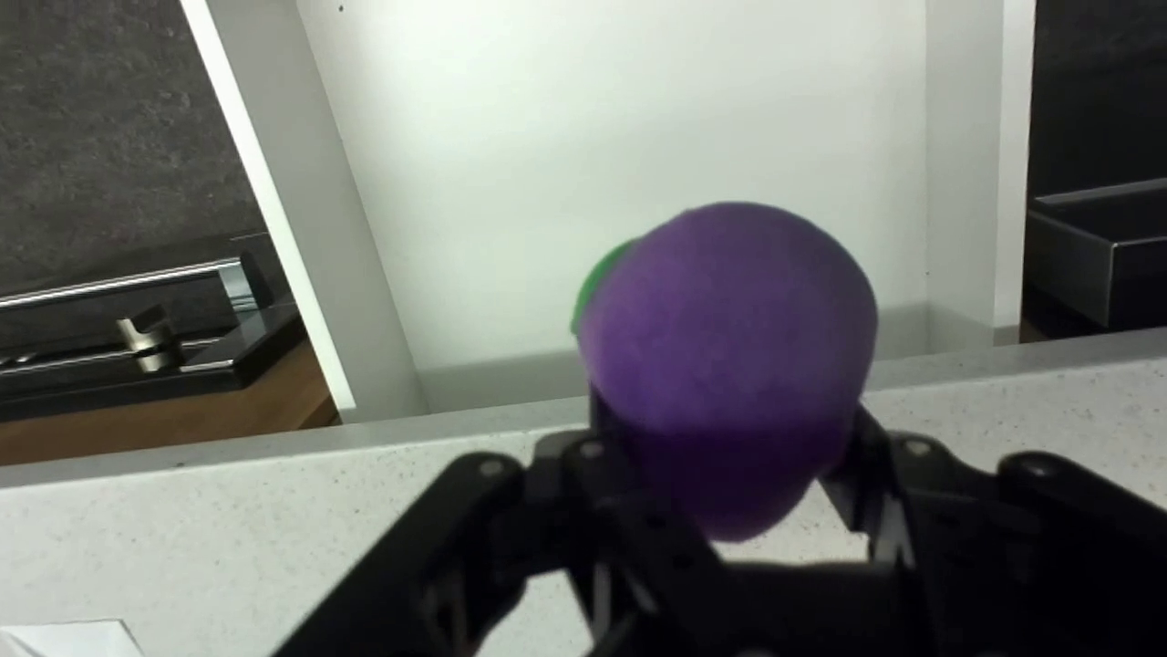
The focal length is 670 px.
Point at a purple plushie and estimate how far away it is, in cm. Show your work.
Pixel: (727, 320)
Edge pixels: (626, 251), (840, 455)
Size in the image = √((840 - 626)² + (455 - 251)²) = 296 px
Physical size ≈ 6.0 cm
Distance from the camera = focal length · physical size / size in the image = 670 · 6.0 / 296 = 13.6 cm
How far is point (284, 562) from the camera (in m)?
0.379
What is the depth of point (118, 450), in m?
0.460
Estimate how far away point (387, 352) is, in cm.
46.4
